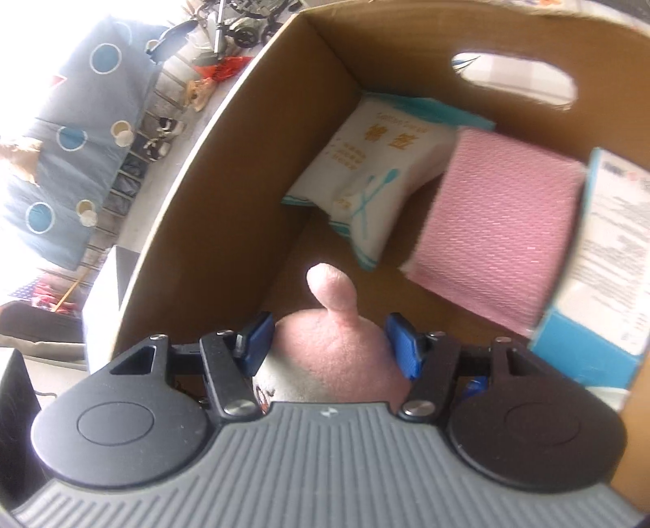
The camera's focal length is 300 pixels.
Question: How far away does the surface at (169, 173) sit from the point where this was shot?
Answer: ~73.6 in

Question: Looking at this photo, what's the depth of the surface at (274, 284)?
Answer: ~10.5 in

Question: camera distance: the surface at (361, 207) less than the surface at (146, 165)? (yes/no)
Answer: yes

